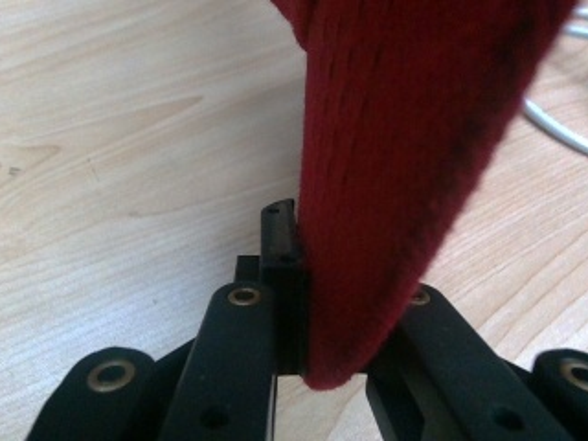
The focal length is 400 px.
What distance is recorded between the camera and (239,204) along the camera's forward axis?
6.65 inches

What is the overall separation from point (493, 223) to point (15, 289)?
193 mm

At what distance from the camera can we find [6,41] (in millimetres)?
209

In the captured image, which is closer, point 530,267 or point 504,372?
point 504,372

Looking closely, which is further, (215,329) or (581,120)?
(581,120)

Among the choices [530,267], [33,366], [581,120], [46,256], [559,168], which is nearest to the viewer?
[33,366]

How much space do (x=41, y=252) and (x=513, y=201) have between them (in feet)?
0.66

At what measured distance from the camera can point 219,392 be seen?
2.05 inches

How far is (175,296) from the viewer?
0.14m

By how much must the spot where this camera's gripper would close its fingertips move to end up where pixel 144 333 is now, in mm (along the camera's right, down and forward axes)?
(-55, 32, 23)

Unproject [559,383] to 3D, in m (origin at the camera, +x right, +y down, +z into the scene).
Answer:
(0.037, 0.023, 0.058)

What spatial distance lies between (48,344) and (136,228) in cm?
5.2

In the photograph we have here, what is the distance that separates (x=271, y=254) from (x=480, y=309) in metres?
0.10

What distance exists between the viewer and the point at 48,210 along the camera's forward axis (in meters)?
0.16

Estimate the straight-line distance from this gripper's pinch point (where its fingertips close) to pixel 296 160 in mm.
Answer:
79

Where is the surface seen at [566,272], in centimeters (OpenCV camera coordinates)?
(11.0, 2.1, 16.8)

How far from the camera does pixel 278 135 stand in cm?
19.2

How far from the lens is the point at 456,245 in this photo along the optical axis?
0.17 meters

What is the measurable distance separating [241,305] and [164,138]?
0.13 metres

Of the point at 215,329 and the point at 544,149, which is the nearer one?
the point at 215,329

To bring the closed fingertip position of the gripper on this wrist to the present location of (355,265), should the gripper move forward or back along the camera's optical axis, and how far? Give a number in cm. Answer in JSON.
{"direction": "back", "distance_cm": 4.6}

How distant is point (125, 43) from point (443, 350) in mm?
228

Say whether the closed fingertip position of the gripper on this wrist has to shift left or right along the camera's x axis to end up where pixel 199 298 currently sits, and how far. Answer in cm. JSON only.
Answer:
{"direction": "left", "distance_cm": 3.7}

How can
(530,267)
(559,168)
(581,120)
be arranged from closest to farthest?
(530,267)
(559,168)
(581,120)

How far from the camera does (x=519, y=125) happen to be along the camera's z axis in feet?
0.70

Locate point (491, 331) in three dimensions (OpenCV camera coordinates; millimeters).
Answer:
(73, 41, 151)

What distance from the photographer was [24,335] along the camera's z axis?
0.431ft
